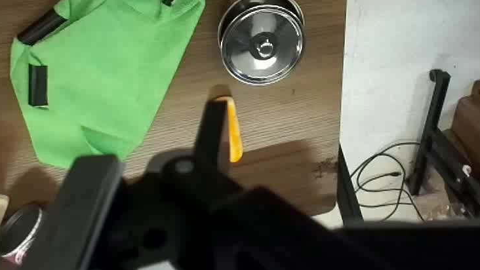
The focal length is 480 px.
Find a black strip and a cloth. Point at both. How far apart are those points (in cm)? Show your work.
Black strip: pixel (51, 21), depth ≈ 48.0 cm
Cloth: pixel (109, 55), depth ≈ 51.5 cm
Difference in the image plane ≈ 5.6 cm
Depth difference = 51.5 - 48.0 = 3.5 cm
Total distance = √(difference in the image plane² + depth difference²) = √(5.6² + 3.5²) = 6.6 cm
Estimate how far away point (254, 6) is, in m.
0.488
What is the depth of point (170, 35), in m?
0.521
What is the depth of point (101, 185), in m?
0.100
